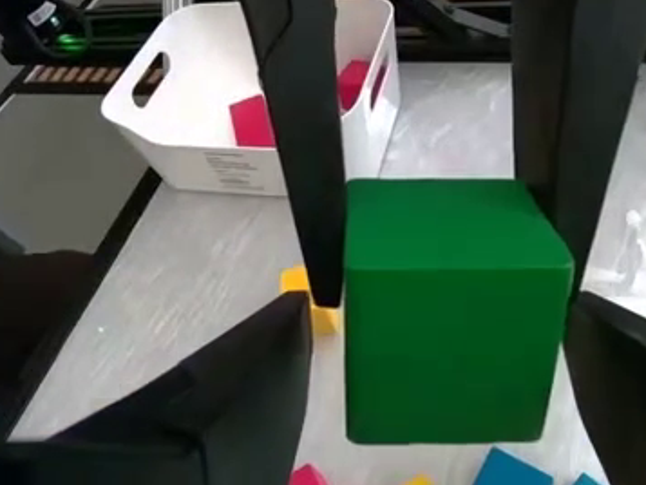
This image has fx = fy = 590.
gripper opening for the bigger green cube at x=455, y=317: 2.9 centimeters.
distance camera to the bigger green cube at x=455, y=317: 7.7 centimeters.
